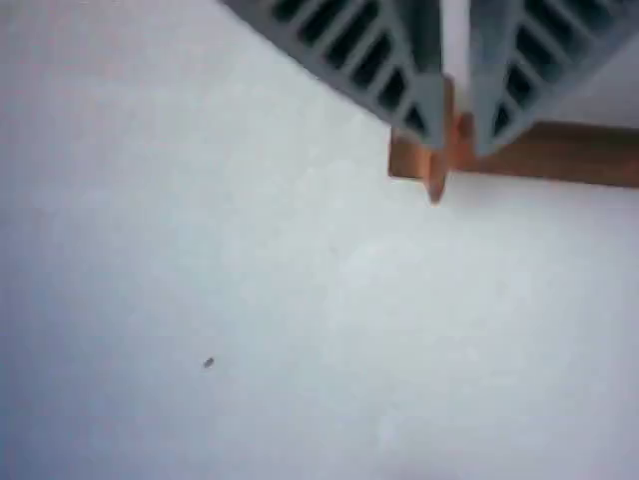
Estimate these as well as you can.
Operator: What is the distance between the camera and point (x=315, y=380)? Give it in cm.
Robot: 22.9
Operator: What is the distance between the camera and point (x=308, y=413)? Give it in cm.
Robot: 23.0
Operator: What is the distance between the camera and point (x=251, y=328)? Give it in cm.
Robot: 22.9
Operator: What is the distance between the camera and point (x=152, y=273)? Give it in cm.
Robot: 23.0
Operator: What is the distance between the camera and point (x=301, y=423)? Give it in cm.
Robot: 23.0
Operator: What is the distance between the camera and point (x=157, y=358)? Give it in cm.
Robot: 23.1
